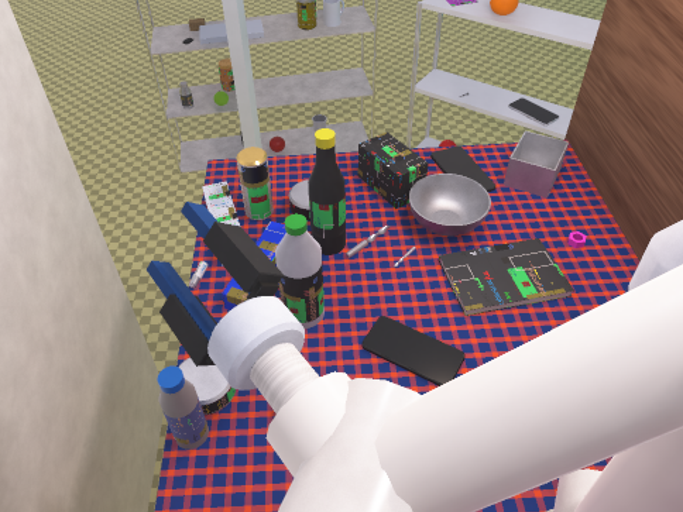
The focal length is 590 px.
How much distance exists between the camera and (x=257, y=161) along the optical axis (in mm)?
994

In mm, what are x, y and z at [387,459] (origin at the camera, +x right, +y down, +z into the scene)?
(28, 124, 367)

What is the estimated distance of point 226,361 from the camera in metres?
0.445

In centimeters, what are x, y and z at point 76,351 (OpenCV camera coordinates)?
(-54.1, 19.6, 119.2)

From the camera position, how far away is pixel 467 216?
1.081m

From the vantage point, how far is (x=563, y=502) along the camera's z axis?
2.025 feet

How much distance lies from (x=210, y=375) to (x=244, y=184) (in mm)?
359

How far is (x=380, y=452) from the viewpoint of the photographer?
372 millimetres

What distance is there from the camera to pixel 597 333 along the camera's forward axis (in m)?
0.329

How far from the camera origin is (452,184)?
1097mm

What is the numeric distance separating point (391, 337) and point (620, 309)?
1.886ft

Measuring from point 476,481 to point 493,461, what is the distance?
17 millimetres

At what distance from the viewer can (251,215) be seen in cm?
107.6

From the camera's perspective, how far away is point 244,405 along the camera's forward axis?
32.55 inches

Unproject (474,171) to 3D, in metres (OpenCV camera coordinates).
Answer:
(0.261, -0.167, 1.169)

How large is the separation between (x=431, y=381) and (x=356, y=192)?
1.410ft

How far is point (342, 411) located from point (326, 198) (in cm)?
56.5

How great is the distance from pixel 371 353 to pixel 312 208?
0.253 meters
